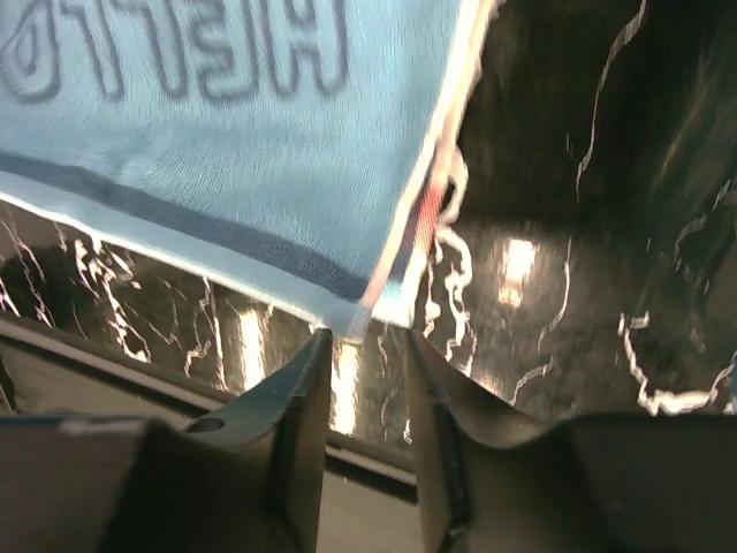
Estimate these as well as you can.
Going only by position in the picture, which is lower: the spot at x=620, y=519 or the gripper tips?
The spot at x=620, y=519 is lower in the picture.
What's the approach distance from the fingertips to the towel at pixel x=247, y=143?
The towel at pixel x=247, y=143: 96 mm.
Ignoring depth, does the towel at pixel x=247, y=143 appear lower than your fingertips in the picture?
No.
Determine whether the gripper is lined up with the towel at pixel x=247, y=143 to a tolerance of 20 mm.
no
